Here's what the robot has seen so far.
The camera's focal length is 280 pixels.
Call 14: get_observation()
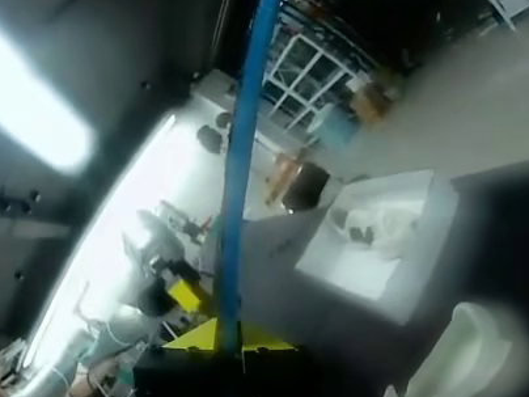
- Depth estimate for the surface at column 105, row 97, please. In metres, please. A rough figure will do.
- 3.3 m
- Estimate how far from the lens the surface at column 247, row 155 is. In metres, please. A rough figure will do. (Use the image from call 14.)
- 0.1 m
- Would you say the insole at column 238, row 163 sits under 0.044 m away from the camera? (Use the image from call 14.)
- Nope
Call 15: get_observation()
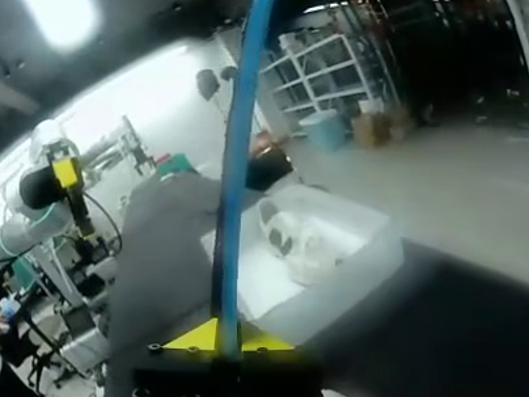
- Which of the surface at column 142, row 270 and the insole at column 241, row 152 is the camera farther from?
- The surface at column 142, row 270
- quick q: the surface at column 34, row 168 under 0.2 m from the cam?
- Nope
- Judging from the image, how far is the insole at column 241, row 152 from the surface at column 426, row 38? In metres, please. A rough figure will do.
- 3.8 m
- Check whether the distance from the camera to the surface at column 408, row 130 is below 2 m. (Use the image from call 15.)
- Nope
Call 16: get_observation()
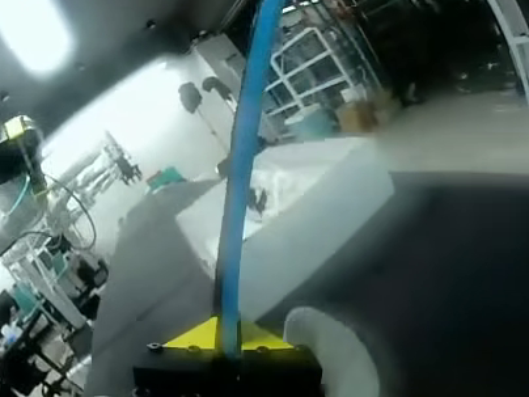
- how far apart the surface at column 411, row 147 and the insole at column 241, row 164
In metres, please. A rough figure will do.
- 2.5 m
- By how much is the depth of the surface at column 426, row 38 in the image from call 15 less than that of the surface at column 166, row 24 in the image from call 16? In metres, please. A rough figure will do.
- 1.2 m
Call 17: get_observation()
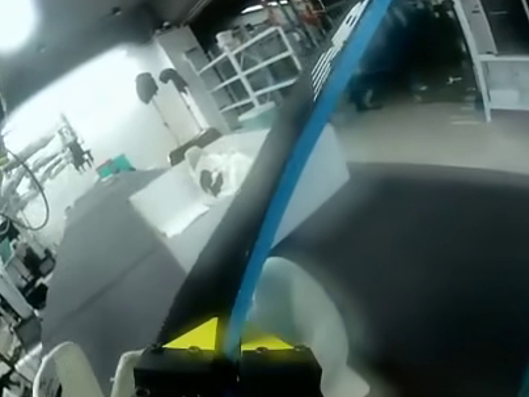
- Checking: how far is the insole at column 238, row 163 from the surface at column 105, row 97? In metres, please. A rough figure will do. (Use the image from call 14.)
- 4.1 m
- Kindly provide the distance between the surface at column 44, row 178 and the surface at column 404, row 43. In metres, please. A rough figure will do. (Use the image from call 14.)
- 5.3 m
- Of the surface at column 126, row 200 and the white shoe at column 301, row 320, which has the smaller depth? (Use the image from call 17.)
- The white shoe at column 301, row 320
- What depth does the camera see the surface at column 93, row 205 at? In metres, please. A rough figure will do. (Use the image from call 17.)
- 1.6 m
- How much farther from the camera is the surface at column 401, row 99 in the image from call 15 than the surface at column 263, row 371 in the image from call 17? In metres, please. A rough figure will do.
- 2.9 m
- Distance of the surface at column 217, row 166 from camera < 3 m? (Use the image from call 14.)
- Nope
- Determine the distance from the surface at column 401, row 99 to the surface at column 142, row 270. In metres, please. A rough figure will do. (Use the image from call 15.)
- 3.4 m
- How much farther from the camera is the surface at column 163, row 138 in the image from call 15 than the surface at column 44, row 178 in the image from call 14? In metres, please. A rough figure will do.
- 1.2 m
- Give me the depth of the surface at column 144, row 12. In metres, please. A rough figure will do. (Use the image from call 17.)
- 3.7 m
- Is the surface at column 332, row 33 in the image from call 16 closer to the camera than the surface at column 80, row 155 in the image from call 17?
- Nope
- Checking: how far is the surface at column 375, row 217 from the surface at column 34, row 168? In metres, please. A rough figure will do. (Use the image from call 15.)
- 0.6 m
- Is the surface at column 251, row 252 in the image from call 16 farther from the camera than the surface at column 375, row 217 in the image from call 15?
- Nope
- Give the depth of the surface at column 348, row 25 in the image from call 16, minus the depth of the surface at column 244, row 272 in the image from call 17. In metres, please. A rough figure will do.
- 2.7 m
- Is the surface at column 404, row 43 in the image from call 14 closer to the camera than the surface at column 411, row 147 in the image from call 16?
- Nope
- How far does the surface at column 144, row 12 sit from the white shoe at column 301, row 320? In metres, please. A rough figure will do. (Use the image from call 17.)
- 5.2 m
